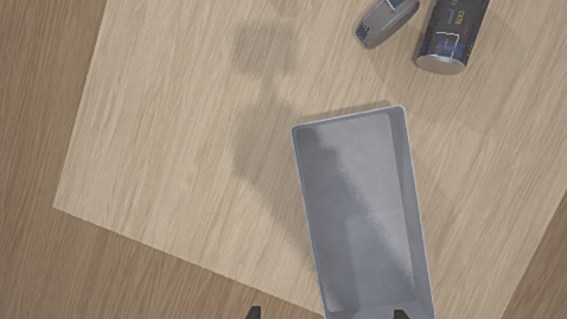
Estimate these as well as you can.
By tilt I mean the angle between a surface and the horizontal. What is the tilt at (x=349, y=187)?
0 degrees
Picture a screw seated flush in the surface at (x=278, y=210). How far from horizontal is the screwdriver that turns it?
90 degrees
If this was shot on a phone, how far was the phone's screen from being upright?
83 degrees
